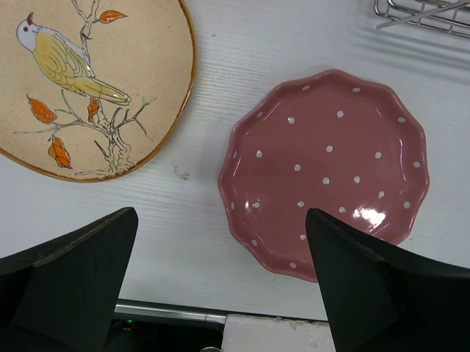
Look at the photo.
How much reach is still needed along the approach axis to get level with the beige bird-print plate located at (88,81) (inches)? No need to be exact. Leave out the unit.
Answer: 5
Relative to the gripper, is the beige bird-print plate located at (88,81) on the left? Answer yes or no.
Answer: Yes
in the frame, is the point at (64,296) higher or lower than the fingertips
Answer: Lower
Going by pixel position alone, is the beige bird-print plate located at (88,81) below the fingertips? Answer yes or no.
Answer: No
